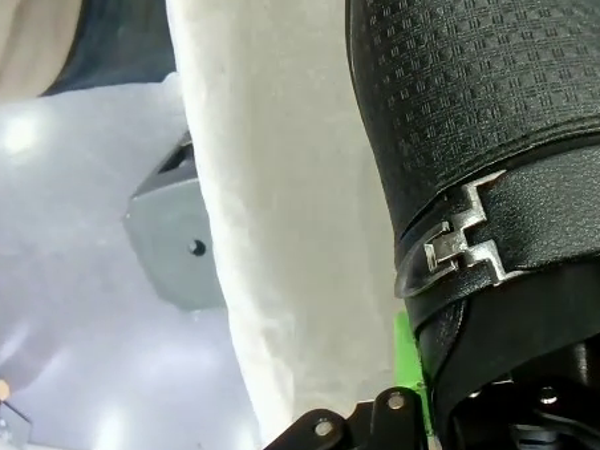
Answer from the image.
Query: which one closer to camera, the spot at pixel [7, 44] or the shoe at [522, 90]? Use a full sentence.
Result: Checking the spot at pixel [7, 44] against the shoe at [522, 90], the one with less depth is the shoe at [522, 90].
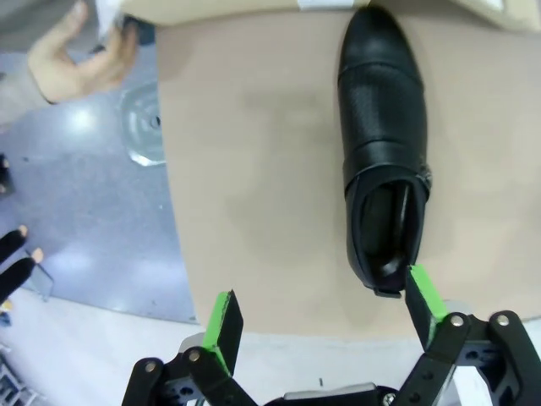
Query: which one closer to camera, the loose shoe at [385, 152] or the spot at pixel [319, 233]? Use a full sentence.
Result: Checking the loose shoe at [385, 152] against the spot at pixel [319, 233], the one with less depth is the loose shoe at [385, 152].
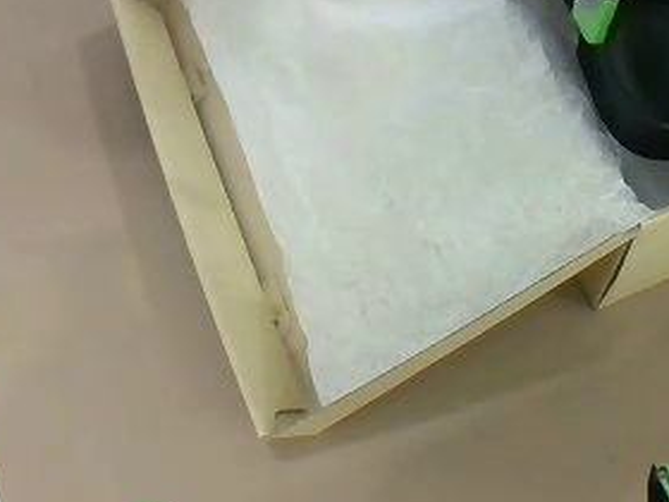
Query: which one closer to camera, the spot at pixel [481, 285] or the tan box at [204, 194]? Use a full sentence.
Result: Checking the spot at pixel [481, 285] against the tan box at [204, 194], the one with less depth is the spot at pixel [481, 285].
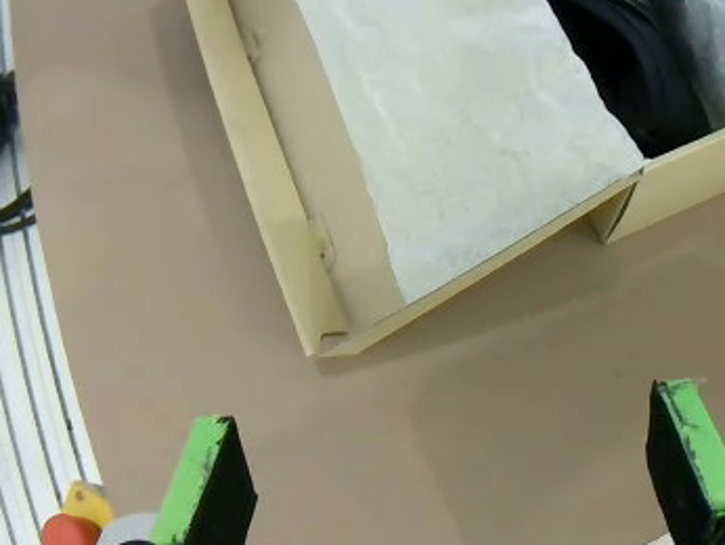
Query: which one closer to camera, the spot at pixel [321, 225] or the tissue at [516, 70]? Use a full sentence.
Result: Checking the spot at pixel [321, 225] against the tissue at [516, 70], the one with less depth is the tissue at [516, 70].
